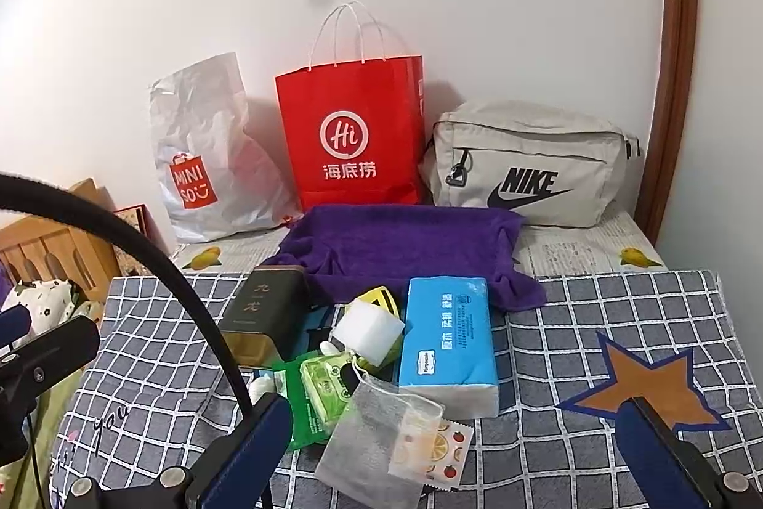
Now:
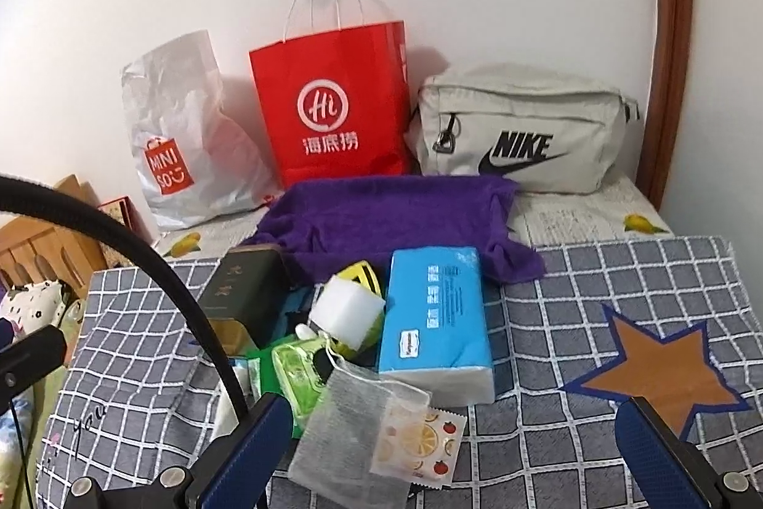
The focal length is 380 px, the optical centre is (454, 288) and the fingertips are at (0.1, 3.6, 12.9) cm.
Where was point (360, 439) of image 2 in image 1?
[380, 445]
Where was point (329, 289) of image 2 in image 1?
[352, 310]
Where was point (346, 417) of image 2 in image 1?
[369, 425]
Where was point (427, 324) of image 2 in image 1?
[441, 345]
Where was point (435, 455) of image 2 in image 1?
[445, 460]
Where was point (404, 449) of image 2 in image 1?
[418, 454]
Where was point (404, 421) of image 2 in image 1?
[420, 430]
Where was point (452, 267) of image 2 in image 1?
[464, 296]
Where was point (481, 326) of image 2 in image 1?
[489, 348]
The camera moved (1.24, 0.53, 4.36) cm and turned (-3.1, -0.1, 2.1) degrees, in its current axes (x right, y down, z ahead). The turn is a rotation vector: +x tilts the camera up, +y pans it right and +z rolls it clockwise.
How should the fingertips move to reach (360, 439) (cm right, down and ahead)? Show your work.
Same point in image 1: (380, 445)
Lens distortion: too large to triangulate
Depth: about 25.9 cm
Right of the camera: about -7.0 cm
Down from the camera: about 11.2 cm
From the fingertips = (right, down, depth) - fingertips = (-7.0, 11.2, 25.9) - (0.1, 3.6, 12.9) = (-7.1, 7.6, 13.0) cm
Between the fingers? no
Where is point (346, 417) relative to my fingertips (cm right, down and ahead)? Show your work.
Same point in image 1: (369, 425)
Lens distortion: small
Without the rotation = (369, 425) rotated by (3.1, 0.1, -2.1) degrees = (376, 405)
Shift in x = 376 - 346 = 30 px
Pixels from centre = 376 - 454 = -78 px
Depth = (focal length * move right - pixels from centre * move ahead) / shift = (380 * 1.24 - (-78) * 4.36) / 30 = (471.2 - (-340.08)) / 30 = 811.28 / 30 = 27.0 cm
Right of the camera: about -8.3 cm
Down from the camera: about 9.8 cm
From the fingertips = (right, down, depth) - fingertips = (-8.3, 9.8, 27.0) - (0.1, 3.6, 12.9) = (-8.4, 6.2, 14.1) cm
Between the fingers? no
